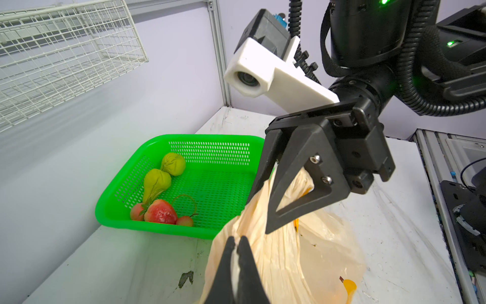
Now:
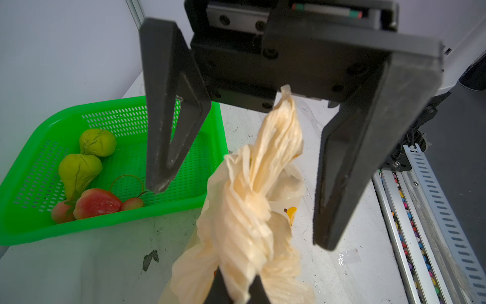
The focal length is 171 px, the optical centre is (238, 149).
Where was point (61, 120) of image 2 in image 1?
[155, 143]
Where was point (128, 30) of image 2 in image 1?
[214, 83]
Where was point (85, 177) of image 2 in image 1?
[158, 189]
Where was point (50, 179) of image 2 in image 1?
[137, 184]
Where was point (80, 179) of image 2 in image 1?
[155, 190]
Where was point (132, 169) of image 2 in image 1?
[191, 191]
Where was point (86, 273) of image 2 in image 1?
[138, 269]
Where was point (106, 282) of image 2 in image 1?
[149, 284]
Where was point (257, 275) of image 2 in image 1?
moved
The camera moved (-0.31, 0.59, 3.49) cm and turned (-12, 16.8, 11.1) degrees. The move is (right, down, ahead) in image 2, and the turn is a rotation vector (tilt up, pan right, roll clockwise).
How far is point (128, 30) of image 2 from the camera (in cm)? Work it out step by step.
Same point in image 1: (214, 83)
Lens distortion: small, but non-square pixels can throw off triangulation
Depth ≈ 57.2 cm
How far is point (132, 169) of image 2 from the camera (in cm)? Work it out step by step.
Same point in image 1: (191, 191)
Lens distortion: small
Without the rotation = (191, 191) rotated by (12, -16.8, -11.1) degrees = (141, 171)
Disparity in x = 141 − 132 = 9 px, too small to triangulate
Depth ≈ 40.0 cm
